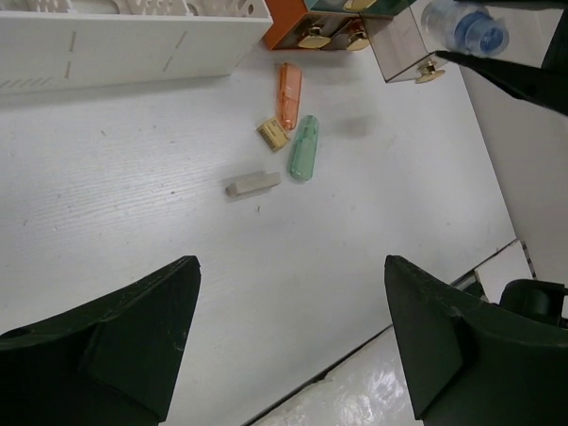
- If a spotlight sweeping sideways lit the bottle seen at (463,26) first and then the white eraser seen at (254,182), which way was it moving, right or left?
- Left
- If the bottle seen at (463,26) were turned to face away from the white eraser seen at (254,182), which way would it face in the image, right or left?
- Right
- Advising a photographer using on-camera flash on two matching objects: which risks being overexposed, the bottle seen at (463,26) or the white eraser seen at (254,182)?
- The bottle
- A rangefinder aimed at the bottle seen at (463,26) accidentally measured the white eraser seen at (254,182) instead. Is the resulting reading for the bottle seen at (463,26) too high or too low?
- Too high
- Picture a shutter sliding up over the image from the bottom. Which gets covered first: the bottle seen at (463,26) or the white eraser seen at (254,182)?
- The white eraser
